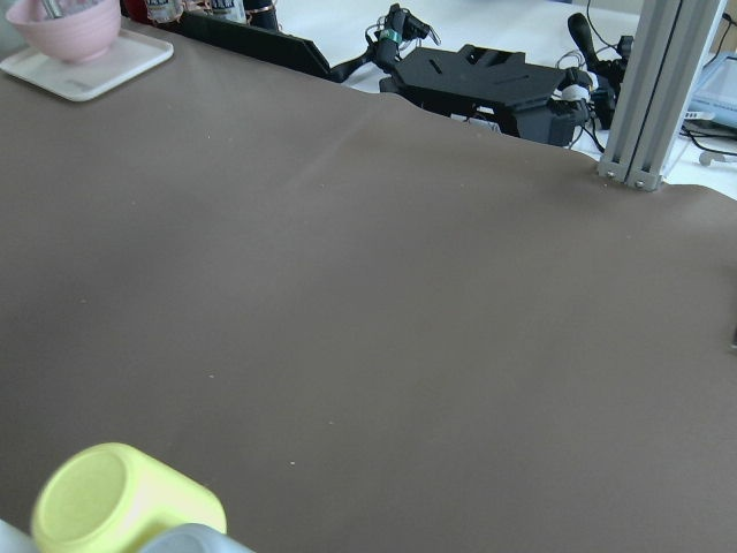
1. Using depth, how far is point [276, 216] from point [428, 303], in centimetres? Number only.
22.7
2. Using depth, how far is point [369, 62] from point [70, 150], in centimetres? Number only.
57.3
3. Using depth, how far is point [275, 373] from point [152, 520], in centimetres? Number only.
23.3
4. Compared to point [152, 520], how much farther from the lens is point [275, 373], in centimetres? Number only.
23.0
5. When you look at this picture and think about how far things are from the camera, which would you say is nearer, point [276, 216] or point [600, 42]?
point [276, 216]
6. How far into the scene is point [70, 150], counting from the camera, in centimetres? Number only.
79.0
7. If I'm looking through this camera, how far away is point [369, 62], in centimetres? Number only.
106.4
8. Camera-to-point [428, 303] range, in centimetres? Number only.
52.0
